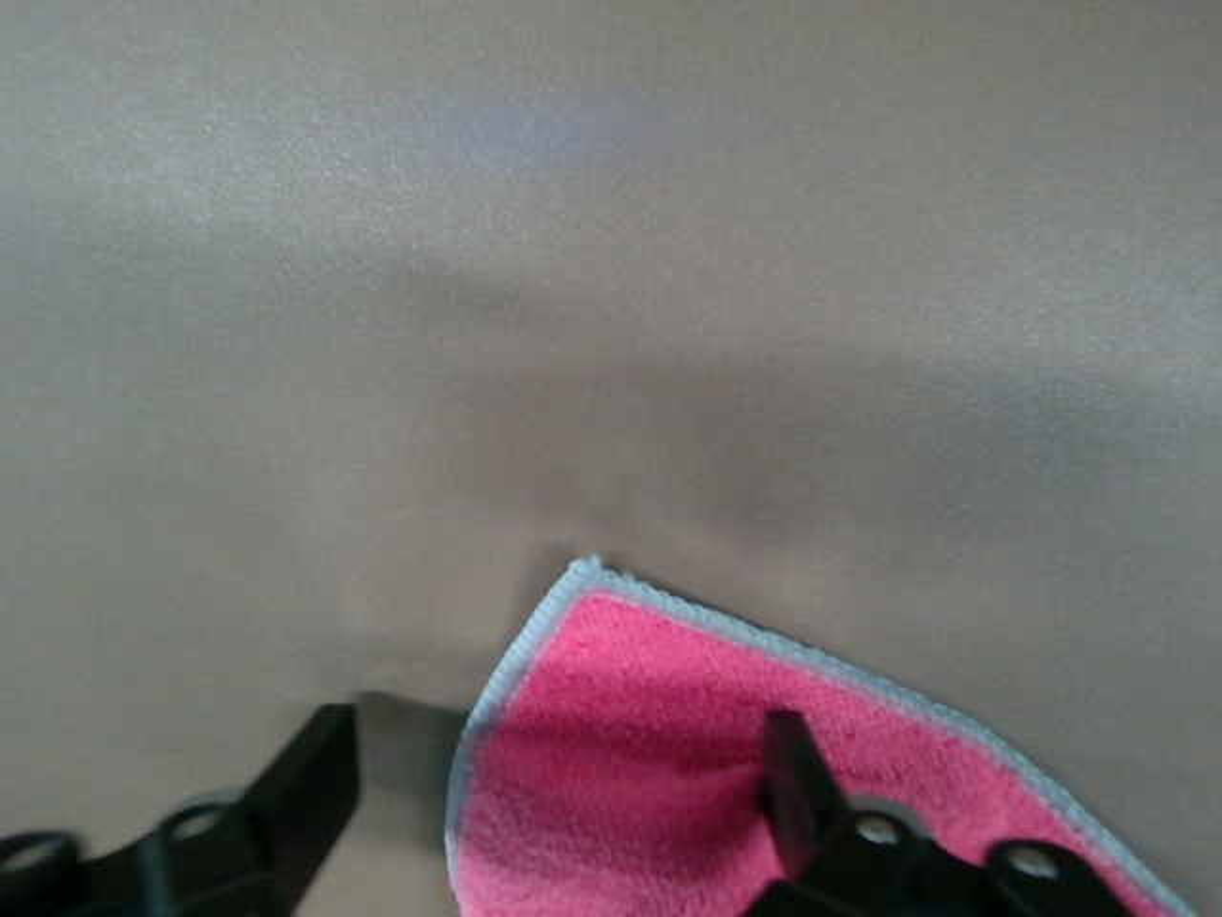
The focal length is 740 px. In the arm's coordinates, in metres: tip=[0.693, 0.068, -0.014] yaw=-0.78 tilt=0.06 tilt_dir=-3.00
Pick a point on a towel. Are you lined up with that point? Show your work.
Towel: at (608, 763)
Going straight down, the gripper lands at: (567, 730)
Offset right in the picture ≈ 0.010 m
Offset up in the picture ≈ 0.001 m
Picture right, in the arm's axes = (cos(yaw), sin(yaw)) = (cos(-0.78), sin(-0.78)) = (0.711, -0.703)
Picture up, in the arm's axes = (-sin(yaw), cos(yaw)) = (0.703, 0.711)
Move = offset right · picture right + offset up · picture up = 0.010 · (0.711, -0.703) + 0.001 · (0.703, 0.711) = (0.008, -0.006) m
Target = tip + move = (0.693, 0.068) + (0.008, -0.006) = (0.701, 0.062) m
Length of the move = √(0.008² + (-0.006)²) = 0.010 m
Lined up (within 0.02 m)? 0.010 < 0.02, so yes
